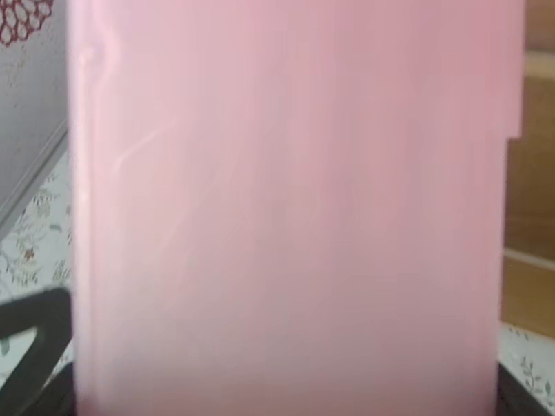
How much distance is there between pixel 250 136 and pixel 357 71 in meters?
0.02

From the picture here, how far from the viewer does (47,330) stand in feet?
0.57

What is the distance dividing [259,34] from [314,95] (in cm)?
1.2

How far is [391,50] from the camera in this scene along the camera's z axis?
0.07 meters

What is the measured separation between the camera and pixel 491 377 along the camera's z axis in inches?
3.74

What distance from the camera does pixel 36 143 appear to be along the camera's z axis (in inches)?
28.13

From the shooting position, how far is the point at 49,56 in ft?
2.27

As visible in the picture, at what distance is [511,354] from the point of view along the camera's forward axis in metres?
0.41

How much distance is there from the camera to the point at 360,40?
0.07 meters

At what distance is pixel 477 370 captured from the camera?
94 millimetres

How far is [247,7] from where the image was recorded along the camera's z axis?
0.217 ft

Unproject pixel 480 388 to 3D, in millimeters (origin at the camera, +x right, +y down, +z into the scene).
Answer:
(39, 31, 95)

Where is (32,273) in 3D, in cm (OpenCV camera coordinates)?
(-29.2, 6.9, 57.3)

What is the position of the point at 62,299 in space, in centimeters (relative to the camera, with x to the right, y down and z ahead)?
(-8.1, 3.1, 18.2)
